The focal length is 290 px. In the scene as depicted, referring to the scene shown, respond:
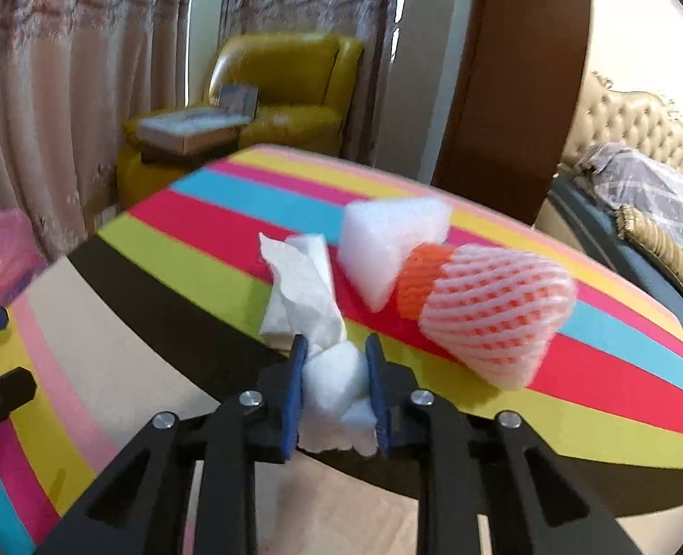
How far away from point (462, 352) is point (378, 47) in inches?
64.20

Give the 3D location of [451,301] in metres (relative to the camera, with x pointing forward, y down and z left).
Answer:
(0.145, 0.013, -0.058)

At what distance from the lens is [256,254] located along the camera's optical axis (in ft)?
0.73

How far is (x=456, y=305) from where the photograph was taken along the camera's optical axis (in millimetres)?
143

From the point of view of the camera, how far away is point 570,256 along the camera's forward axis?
0.28 metres

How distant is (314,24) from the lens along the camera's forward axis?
1185 mm

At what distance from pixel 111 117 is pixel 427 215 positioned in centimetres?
149.9

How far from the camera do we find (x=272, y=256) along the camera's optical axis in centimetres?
13.6

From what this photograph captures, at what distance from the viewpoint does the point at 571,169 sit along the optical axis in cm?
125.7

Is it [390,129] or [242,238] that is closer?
[242,238]

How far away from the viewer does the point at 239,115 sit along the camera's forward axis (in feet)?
3.52

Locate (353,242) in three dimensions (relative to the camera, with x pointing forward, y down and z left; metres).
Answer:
(0.192, -0.023, -0.008)

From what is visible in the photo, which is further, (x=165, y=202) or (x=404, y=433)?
(x=165, y=202)

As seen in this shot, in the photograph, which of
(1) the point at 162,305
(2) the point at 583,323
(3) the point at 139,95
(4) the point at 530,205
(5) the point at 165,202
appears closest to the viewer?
(1) the point at 162,305

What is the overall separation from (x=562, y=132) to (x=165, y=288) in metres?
0.73

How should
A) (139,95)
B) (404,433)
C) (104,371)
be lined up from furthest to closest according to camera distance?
(139,95) → (104,371) → (404,433)

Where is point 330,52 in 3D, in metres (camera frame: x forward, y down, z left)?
(1.092, -1.081, 0.047)

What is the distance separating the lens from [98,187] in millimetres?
977

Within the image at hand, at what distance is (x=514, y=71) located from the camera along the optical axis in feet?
1.29

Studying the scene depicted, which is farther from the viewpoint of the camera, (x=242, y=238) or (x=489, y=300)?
(x=242, y=238)

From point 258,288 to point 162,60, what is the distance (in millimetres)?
1583

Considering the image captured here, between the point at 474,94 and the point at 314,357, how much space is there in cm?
59.5

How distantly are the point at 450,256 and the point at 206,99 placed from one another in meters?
1.74
